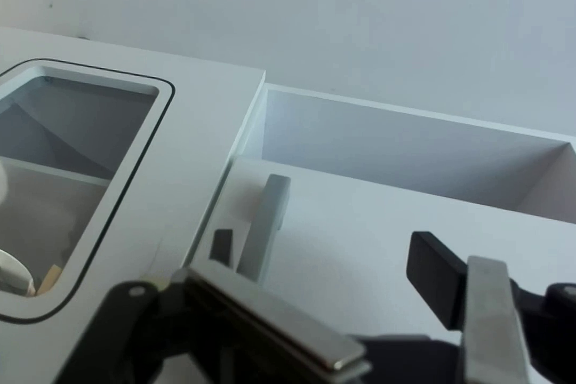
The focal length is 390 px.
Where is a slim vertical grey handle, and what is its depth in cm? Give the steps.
Pixel: (267, 222)
Edges: (251, 223), (276, 231)
Span in pixels = √((276 − 251)² + (231 − 223)²) = 26 px
True span ≈ 1.3 cm
Depth = focal length × true span / span in pixels = 390 × 1.3 / 26 = 19.5 cm
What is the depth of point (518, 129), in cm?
31.0
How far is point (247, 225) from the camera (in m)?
0.22
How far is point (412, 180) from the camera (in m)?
0.36
